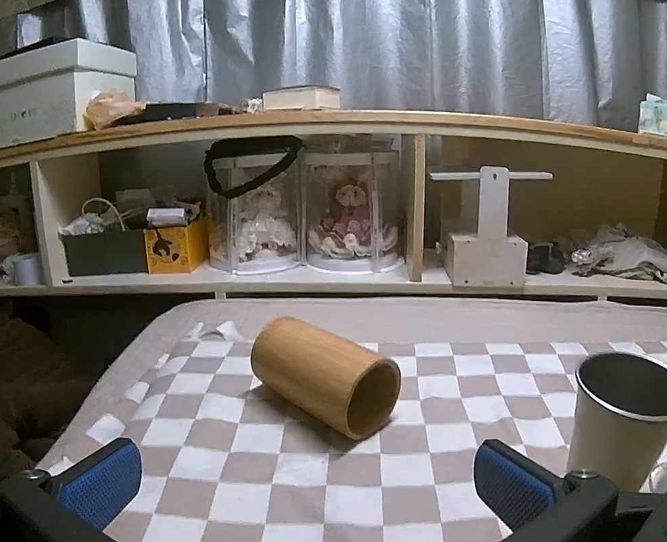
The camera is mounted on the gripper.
Query: Is the spot at (300, 501) nearer to the camera than the light-brown bamboo cylinder cup at (326, 385), or the other way round?
Result: The spot at (300, 501)
Query: How far into the scene is the checkered brown-and-white cloth at (242, 482), counting from the camera? Use cm. No need to be exact.
Result: 35 cm
Query: So how far away from us is the spot at (496, 109) in this picture? Use cm. No need to be exact.
Result: 106 cm
Query: between the spot at (98, 385) and the spot at (123, 68) which is further from camera
Result: The spot at (123, 68)
Query: For this image, determine the depth of the spot at (43, 278). Use cm. No need to be exact.
Result: 91 cm
Query: Depth to the spot at (21, 289), please. Use cm. No need to be exact.
Result: 90 cm
